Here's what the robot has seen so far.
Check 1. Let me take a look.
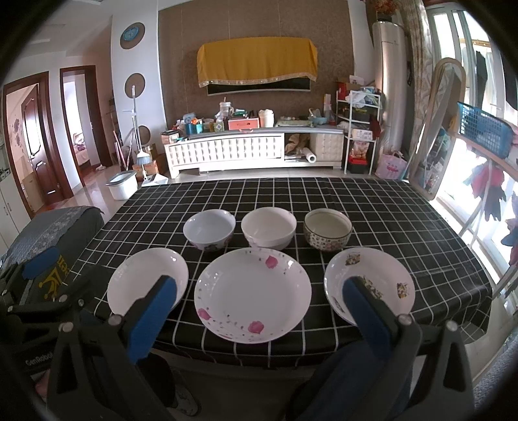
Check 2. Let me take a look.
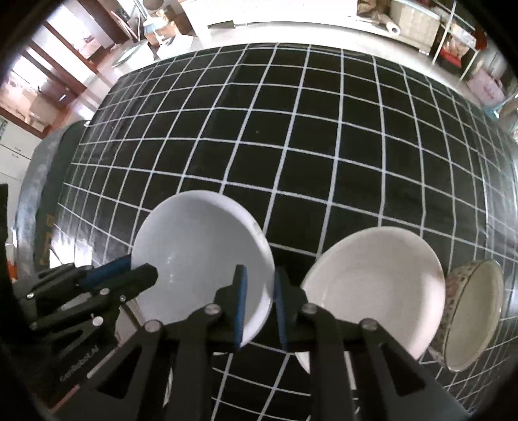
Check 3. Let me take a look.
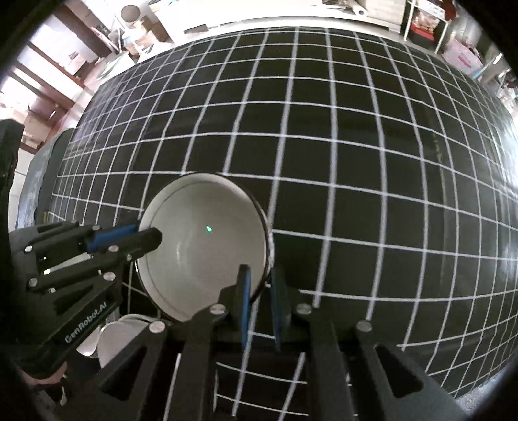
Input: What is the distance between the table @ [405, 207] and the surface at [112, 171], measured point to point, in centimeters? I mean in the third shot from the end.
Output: 365.5 cm
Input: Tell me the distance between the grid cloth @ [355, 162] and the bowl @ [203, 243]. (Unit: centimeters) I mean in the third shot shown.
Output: 15.8 cm
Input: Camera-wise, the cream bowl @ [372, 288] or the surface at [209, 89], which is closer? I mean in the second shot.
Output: The cream bowl @ [372, 288]
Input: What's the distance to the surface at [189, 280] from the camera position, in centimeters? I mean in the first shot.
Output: 35.8 cm
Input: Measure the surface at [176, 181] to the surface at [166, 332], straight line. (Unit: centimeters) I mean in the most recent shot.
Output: 10.6 cm
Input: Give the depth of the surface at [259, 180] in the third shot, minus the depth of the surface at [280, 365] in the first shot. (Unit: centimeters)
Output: -7.8 cm
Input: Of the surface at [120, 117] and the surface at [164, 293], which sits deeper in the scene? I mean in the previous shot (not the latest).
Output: The surface at [120, 117]
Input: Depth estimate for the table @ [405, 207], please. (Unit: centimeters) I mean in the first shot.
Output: 52.8 cm
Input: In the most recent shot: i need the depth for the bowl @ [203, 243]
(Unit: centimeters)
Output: 15.7 cm
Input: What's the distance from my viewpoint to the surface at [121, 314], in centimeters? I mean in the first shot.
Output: 25.9 cm
